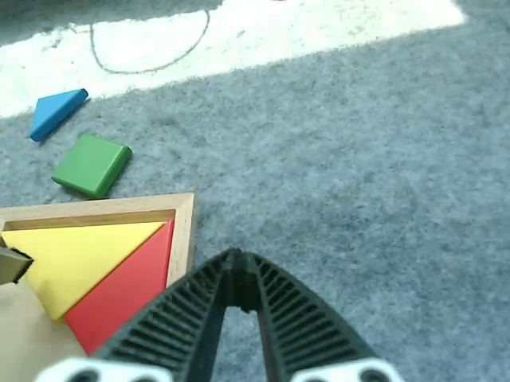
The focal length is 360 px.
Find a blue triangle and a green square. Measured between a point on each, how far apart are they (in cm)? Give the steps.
Blue triangle: pixel (56, 111), depth ≈ 23.9 cm
Green square: pixel (92, 163), depth ≈ 21.2 cm
Offset across the image ≈ 5.1 cm
Depth offset = 23.9 - 21.2 = 2.7 cm
Distance = √(offset across the image² + depth offset²) = √(5.1² + 2.7²) = 5.8 cm
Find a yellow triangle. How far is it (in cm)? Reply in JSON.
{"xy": [88, 255], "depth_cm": 18.2}
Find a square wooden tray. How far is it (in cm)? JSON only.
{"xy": [185, 231], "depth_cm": 18.1}
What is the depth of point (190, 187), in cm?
20.4
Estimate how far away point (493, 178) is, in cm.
17.5
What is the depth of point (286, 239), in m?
0.178
